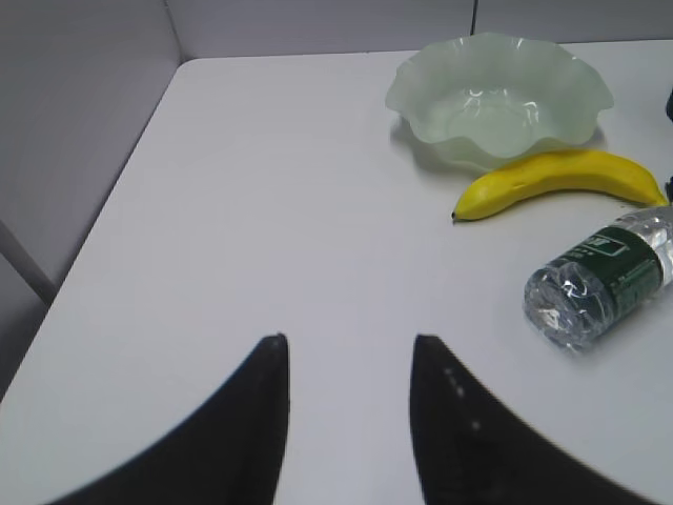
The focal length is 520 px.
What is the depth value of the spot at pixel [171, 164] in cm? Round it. From the viewpoint of this photo, the spot at pixel [171, 164] is 56 cm away.
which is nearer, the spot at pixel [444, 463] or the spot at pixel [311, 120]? The spot at pixel [444, 463] and the spot at pixel [311, 120] differ in depth, and the closer of them is the spot at pixel [444, 463].
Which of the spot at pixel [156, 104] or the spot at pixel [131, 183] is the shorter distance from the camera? Of the two, the spot at pixel [156, 104] and the spot at pixel [131, 183], the one nearest the camera is the spot at pixel [131, 183].
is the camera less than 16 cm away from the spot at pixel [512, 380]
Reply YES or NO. NO
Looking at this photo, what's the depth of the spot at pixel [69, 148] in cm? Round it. The image puts the spot at pixel [69, 148] at a depth of 49 cm.
